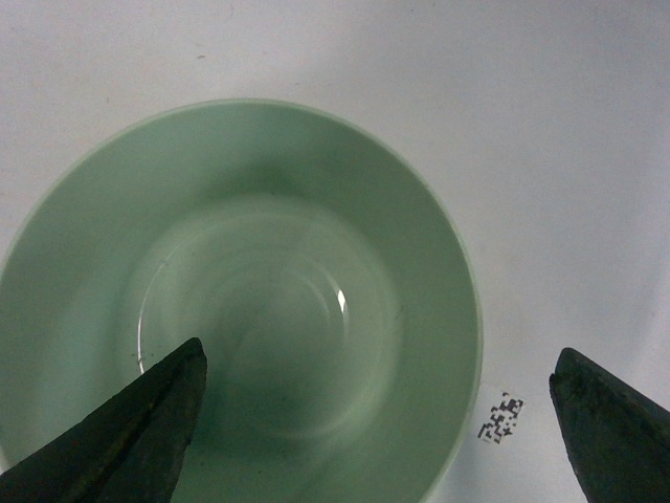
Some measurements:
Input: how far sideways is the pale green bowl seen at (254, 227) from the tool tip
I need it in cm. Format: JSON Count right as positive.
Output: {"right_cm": -4.3}
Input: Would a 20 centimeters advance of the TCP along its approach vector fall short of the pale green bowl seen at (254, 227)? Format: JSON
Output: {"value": false}
